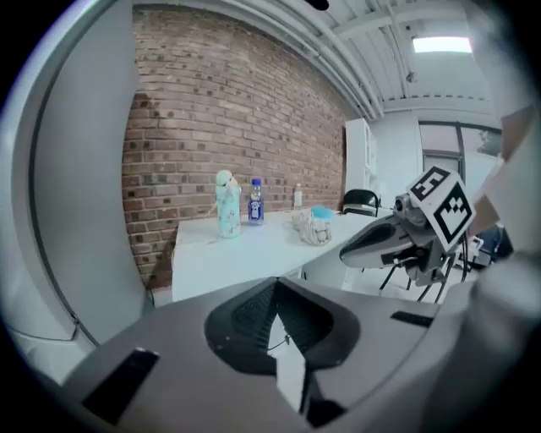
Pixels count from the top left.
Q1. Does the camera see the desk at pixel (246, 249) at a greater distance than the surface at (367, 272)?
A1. no

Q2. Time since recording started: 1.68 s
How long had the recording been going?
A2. The recording had been going for 1.68 s.

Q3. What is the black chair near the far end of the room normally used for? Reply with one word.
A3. Sitting

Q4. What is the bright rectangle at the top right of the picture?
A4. A ceiling light

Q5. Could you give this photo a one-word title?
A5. Workspace

